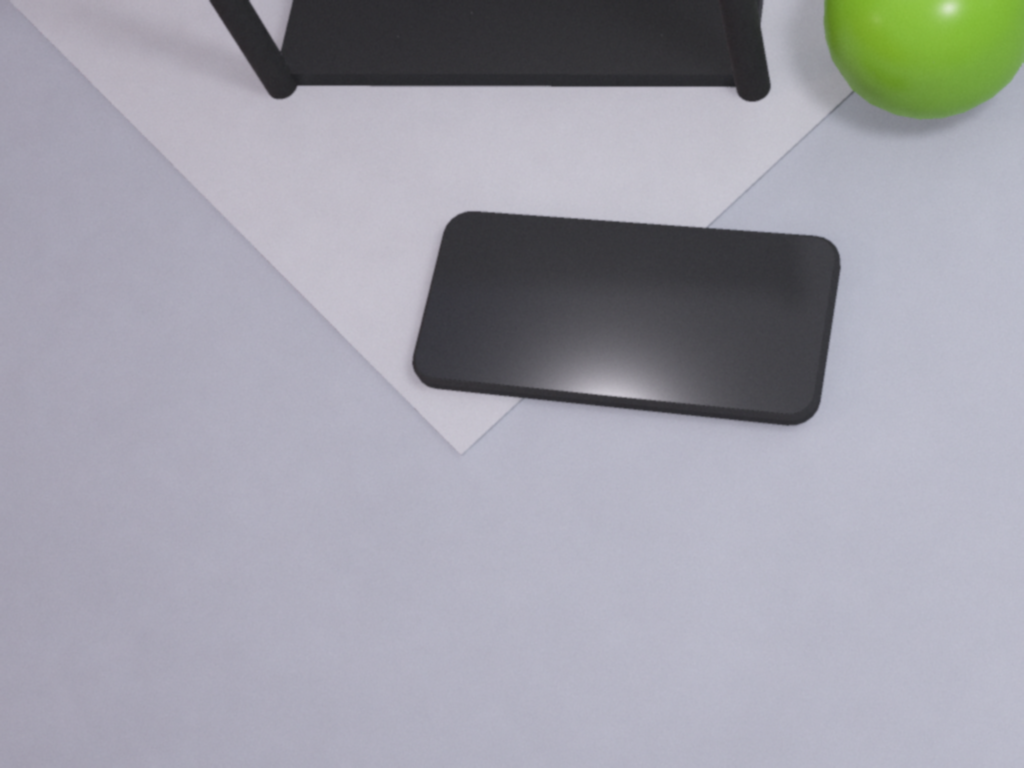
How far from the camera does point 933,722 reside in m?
0.577

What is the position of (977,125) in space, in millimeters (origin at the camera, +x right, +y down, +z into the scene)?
(178, -99, 663)

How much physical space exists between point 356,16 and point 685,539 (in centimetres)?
27.4

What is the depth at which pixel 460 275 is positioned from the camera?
0.677 meters

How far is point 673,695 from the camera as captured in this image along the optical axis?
0.601 m

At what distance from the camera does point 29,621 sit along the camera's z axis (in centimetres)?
67.1

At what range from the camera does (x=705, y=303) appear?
648 millimetres

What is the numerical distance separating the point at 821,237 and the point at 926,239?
0.129ft

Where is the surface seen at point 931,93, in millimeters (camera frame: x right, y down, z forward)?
(151, -104, 624)

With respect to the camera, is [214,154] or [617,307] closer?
[617,307]

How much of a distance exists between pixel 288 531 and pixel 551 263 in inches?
5.66

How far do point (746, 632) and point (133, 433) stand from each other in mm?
258

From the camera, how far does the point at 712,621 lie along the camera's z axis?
1.997ft

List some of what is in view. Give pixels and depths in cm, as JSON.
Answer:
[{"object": "phone", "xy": [631, 316], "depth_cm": 65.3}]

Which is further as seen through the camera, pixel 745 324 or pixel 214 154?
pixel 214 154

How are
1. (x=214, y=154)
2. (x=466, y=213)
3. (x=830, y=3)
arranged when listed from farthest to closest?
(x=214, y=154) → (x=466, y=213) → (x=830, y=3)

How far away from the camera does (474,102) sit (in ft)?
2.358

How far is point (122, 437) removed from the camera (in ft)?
2.279
